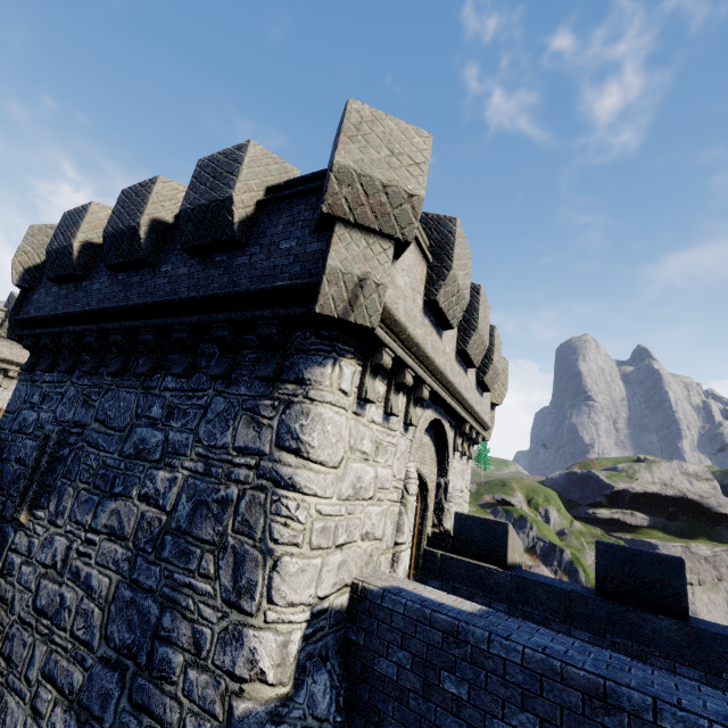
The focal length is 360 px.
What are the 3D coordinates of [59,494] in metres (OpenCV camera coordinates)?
(-5.78, 2.47, 6.91)

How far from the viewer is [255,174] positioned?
243 inches

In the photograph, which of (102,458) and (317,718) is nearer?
(317,718)

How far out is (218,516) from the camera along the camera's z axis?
198 inches

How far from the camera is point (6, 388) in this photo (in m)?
16.8

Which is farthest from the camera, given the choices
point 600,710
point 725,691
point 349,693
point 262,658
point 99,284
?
point 99,284

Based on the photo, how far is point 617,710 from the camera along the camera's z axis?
3430 millimetres

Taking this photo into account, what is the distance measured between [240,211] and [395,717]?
24.3 ft

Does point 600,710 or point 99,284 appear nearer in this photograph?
point 600,710

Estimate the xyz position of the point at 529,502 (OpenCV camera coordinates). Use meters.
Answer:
(29.92, 24.99, 65.81)

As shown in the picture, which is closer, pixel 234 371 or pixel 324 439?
pixel 324 439

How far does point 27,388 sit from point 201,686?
8.57m

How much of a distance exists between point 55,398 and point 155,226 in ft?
15.2

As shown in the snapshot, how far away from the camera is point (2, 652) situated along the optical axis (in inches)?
242

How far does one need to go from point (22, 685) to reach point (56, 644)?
876 mm

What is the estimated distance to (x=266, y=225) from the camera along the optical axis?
19.5 ft

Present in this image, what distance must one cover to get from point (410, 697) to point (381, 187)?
6.58 metres

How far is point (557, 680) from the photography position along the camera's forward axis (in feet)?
12.3

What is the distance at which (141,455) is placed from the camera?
6211mm

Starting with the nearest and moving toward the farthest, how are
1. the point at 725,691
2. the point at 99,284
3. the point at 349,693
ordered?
1. the point at 349,693
2. the point at 725,691
3. the point at 99,284

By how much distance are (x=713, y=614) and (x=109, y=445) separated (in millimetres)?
79570

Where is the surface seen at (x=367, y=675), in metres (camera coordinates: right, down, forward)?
(0.05, 4.18, 4.89)

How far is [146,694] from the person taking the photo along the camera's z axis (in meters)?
4.62
